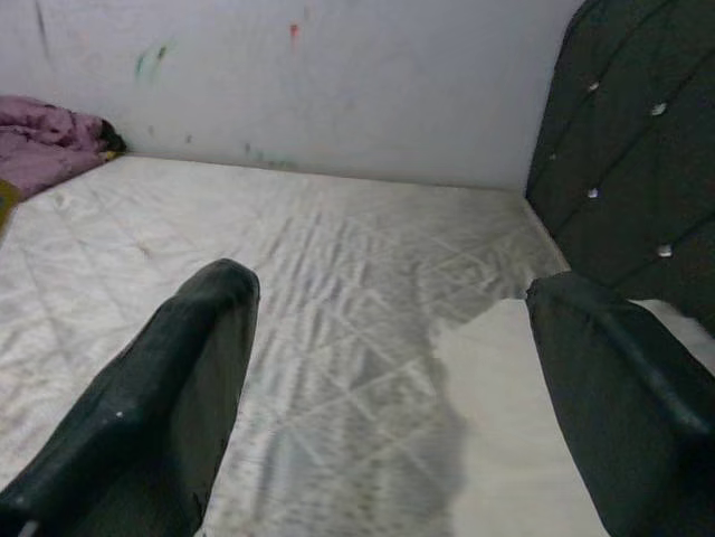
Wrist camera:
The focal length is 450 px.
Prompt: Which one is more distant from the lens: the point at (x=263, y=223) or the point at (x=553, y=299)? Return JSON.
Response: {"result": "point at (x=263, y=223)"}

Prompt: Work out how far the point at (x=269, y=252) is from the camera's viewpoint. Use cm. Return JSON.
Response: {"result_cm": 93.8}

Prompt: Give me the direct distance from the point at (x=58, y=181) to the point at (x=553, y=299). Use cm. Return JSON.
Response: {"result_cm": 138.7}

